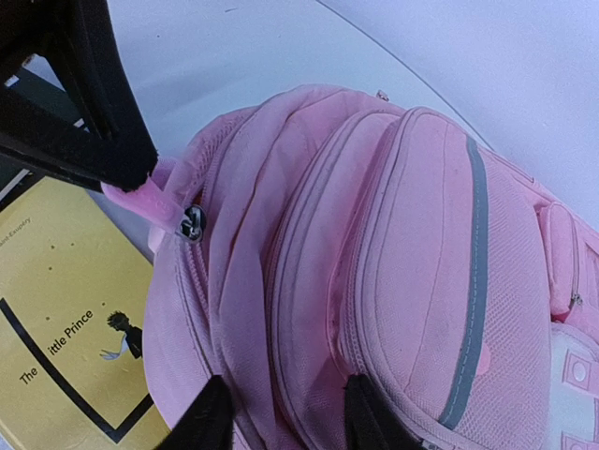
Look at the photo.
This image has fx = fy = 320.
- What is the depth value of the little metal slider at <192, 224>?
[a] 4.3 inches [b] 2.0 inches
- [a] 4.3 inches
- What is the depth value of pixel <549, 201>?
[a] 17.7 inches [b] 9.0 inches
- [b] 9.0 inches
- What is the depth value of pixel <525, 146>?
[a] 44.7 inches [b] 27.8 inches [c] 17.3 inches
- [c] 17.3 inches
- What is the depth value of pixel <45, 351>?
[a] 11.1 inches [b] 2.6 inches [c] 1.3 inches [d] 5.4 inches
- [d] 5.4 inches
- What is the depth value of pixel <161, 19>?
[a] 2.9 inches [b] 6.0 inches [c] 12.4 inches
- [c] 12.4 inches
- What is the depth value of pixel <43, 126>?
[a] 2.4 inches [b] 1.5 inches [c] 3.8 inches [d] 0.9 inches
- [a] 2.4 inches
